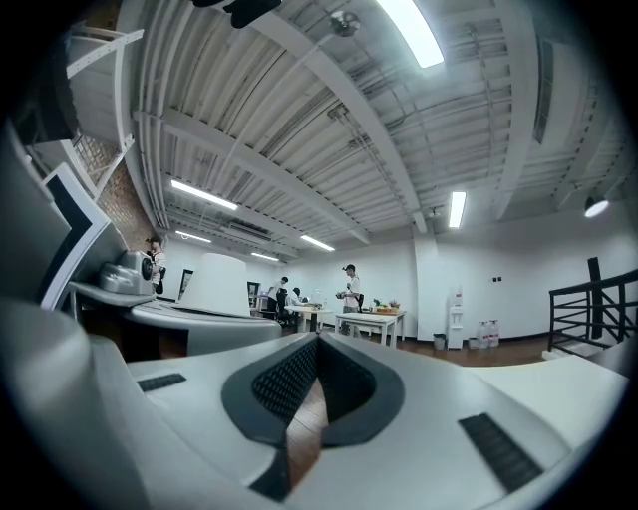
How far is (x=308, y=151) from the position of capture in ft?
6.251

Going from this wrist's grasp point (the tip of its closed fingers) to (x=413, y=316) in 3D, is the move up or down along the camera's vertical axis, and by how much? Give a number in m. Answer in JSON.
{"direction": "down", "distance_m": 1.409}

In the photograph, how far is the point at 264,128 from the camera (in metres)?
1.543

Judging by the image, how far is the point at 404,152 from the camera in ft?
5.573

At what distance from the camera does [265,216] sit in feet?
12.131

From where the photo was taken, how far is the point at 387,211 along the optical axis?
10.452ft

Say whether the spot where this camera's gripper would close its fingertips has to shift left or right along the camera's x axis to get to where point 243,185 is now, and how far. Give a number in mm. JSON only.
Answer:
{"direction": "left", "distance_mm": 1458}

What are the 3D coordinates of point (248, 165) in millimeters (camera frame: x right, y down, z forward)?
(-974, -1251, 1818)

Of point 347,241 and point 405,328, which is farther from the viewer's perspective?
point 347,241

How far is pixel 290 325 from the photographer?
146.25 inches

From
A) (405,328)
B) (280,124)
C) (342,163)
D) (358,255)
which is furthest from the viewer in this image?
(358,255)

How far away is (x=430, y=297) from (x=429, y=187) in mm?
2285

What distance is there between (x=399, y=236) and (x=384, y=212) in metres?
0.939

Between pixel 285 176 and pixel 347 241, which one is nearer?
pixel 285 176

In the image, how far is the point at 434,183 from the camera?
2.107 m

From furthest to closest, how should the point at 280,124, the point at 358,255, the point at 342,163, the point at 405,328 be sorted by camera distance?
the point at 358,255 → the point at 405,328 → the point at 342,163 → the point at 280,124

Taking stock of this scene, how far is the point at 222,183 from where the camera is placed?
8.319 feet

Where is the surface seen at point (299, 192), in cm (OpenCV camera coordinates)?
(-31.7, -106.0, 243.7)

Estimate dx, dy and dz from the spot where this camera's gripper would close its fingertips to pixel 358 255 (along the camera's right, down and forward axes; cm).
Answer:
(121.3, -3.3, 430.8)

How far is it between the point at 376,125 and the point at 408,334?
4.024 meters

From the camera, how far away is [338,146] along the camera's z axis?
5.867 feet

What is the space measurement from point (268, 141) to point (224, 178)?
4.187ft

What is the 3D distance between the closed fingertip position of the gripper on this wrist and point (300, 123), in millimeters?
2160

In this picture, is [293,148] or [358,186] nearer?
[293,148]

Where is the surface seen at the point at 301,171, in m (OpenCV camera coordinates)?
(-0.275, -1.375, 2.289)

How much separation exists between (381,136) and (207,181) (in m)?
3.094

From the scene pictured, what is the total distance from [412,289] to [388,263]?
91.0 centimetres
